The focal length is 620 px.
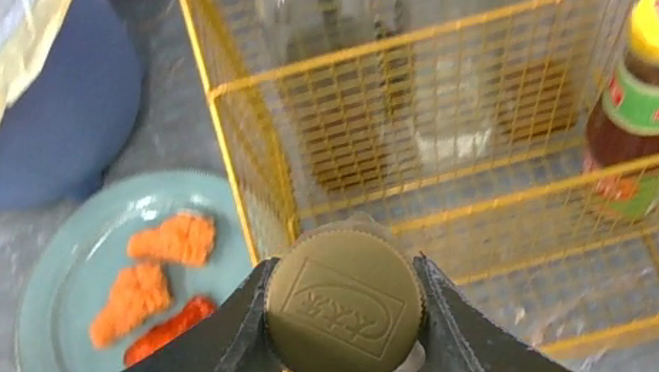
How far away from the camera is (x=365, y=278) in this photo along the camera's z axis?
11.2cm

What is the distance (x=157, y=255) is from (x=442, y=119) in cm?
23.6

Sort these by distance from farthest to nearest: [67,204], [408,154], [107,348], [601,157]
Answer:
[67,204] > [107,348] > [408,154] > [601,157]

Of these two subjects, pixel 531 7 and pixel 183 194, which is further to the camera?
pixel 183 194

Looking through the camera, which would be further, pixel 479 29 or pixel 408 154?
pixel 408 154

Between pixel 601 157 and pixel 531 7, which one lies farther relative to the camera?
pixel 601 157

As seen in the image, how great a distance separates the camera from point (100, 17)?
0.468m

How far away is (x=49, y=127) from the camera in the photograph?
43.7cm

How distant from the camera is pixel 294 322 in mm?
112

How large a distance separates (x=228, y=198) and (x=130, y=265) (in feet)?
0.288

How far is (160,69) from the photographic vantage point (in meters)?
0.576

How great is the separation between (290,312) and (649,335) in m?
0.369

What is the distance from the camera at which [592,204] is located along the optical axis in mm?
383

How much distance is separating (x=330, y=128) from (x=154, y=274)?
181 mm

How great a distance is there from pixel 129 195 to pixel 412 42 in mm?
295

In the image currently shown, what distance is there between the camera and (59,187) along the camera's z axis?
1.603ft

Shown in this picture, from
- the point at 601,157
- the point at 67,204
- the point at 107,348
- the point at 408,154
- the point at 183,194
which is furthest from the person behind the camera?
the point at 67,204

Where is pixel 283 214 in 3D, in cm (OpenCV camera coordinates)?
(-3.2, 2.0, 43.0)

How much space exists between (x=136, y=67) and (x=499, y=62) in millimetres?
323

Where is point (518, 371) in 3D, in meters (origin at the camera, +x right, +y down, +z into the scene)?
(0.025, 0.024, 0.079)

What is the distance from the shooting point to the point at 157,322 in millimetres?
461

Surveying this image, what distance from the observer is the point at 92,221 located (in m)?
0.500

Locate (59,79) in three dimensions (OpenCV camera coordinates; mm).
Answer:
(-183, -72, 425)
